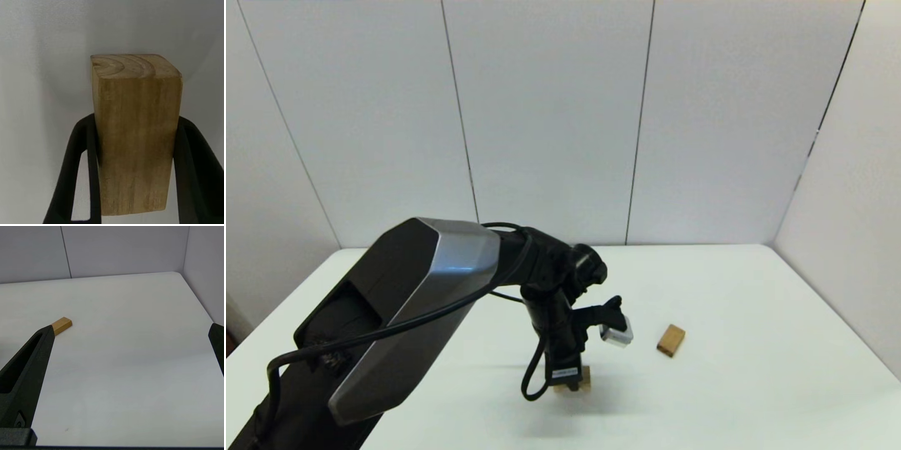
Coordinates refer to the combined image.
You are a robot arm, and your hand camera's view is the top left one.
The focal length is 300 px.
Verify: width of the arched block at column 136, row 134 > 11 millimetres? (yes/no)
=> Yes.
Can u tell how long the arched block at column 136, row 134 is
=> ~63 millimetres.
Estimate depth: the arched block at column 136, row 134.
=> ~104 millimetres.
